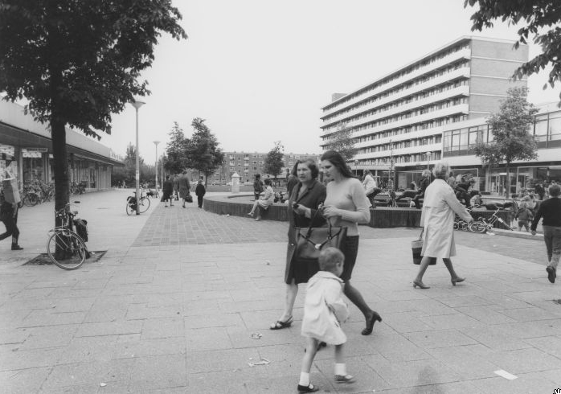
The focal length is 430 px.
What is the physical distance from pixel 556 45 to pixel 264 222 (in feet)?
33.1

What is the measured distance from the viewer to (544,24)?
18.5ft

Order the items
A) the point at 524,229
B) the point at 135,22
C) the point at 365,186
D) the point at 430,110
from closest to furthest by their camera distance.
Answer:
the point at 135,22, the point at 365,186, the point at 524,229, the point at 430,110

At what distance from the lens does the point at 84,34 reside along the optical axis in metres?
7.23

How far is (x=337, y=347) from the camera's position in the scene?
10.3 ft

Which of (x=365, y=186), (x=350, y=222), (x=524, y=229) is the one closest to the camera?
(x=350, y=222)

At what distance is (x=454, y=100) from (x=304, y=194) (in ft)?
218

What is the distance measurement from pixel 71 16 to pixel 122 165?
52.1m

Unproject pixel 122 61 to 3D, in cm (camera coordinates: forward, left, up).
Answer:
(762, 278, 239)

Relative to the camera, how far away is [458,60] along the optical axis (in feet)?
205

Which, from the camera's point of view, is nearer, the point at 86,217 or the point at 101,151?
the point at 86,217

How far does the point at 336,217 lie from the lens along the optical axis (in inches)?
155

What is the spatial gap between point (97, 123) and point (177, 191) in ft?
70.8

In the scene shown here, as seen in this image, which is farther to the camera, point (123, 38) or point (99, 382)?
point (123, 38)

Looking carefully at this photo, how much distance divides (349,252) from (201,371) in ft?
5.31

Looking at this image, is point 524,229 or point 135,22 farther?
point 524,229

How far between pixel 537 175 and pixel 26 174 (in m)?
41.6

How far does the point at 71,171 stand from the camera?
35.5m

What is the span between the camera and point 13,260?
778 cm

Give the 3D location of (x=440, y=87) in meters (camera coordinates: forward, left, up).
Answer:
(68.19, -25.16, 17.30)

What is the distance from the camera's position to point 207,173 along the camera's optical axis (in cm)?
4500

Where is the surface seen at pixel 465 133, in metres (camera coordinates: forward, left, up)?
(52.44, -22.47, 7.75)

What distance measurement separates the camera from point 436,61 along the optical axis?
6862cm
